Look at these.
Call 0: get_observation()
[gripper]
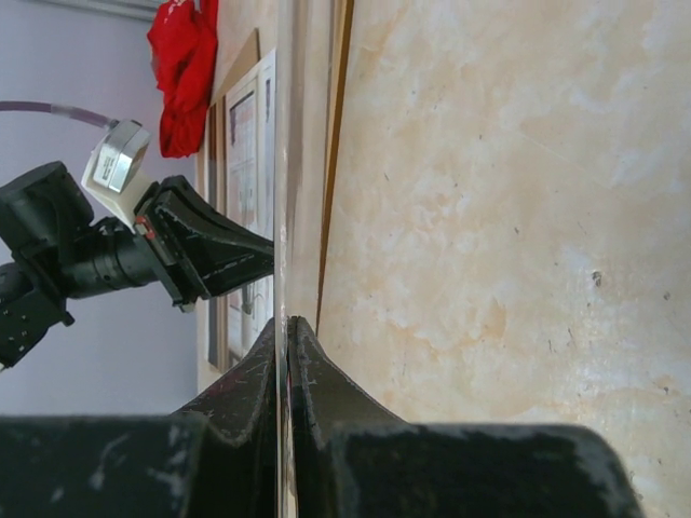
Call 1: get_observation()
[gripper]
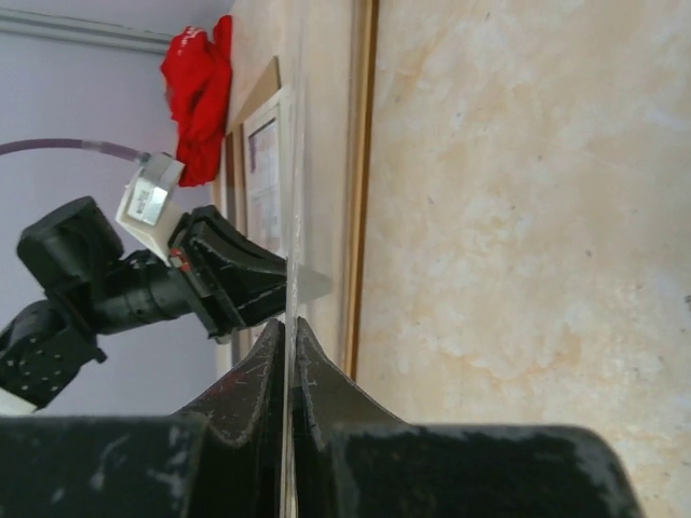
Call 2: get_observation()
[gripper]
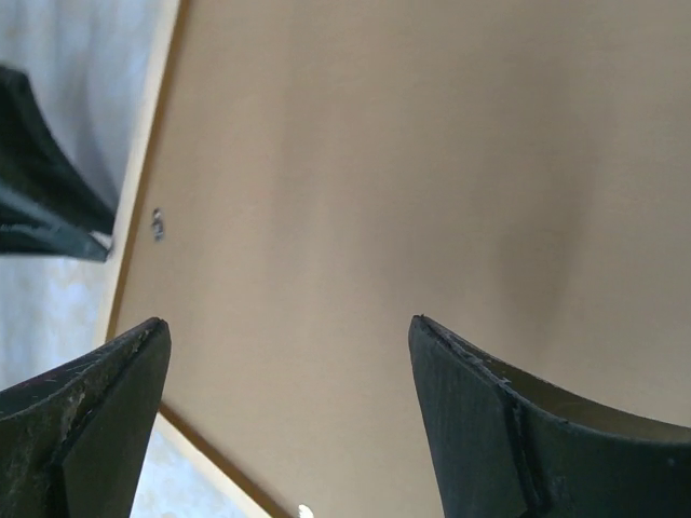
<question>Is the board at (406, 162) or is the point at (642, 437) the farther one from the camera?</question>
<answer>Looks like the board at (406, 162).</answer>
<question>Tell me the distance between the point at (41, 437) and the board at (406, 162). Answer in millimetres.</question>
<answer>~190 mm</answer>
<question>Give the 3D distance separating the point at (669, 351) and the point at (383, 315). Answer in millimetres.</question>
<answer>The distance is about 117 mm.</answer>
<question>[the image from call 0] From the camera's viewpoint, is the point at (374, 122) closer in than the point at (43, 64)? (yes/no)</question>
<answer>yes</answer>
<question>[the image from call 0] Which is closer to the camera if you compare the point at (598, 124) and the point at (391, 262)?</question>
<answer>The nearer one is the point at (598, 124).</answer>
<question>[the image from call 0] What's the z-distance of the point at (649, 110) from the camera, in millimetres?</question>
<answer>Roughly 181 mm.</answer>
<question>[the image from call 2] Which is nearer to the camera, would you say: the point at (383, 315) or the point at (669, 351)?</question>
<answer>The point at (669, 351), I think.</answer>
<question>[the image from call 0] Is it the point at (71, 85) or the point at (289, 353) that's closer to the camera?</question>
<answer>Pretty sure it's the point at (289, 353).</answer>
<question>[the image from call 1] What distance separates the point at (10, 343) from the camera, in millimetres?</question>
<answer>The camera is 346 mm from the point at (10, 343).</answer>
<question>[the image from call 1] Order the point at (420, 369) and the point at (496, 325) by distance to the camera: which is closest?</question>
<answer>The point at (496, 325) is closer to the camera.</answer>
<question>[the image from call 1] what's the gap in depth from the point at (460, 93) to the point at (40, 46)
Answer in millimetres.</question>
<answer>Looks like 431 mm.</answer>
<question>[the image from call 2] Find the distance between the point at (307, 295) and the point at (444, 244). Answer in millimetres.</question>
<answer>Close to 82 mm.</answer>
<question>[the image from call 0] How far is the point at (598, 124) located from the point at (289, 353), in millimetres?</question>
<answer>~163 mm</answer>
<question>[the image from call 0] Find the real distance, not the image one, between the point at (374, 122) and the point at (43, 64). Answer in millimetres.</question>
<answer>Close to 698 mm.</answer>
